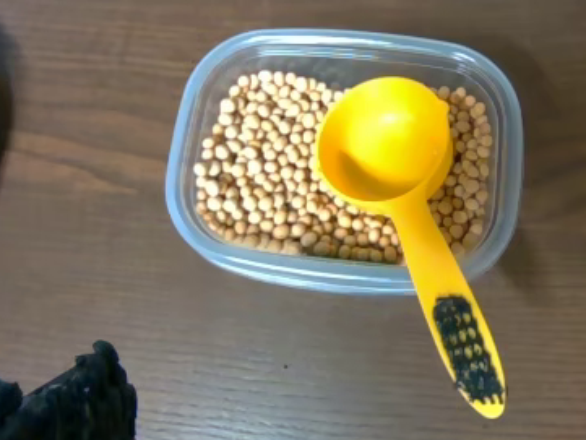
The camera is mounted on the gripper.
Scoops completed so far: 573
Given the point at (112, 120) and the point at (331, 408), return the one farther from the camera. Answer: the point at (112, 120)
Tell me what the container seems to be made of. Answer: Clear plastic
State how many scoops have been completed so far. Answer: 573 scoops
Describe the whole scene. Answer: A clear rectangular container holding small, round, tan beans sits on a brown wood-grain surface. A yellow scoop with a black patch on its handle rests on top, with the handle hanging over the container's edge. Dark shapes are partly visible at the left side of the view.
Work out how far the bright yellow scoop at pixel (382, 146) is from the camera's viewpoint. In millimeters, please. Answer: about 259 mm
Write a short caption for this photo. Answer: A yellow scoop rests on a clear container of tan beans.
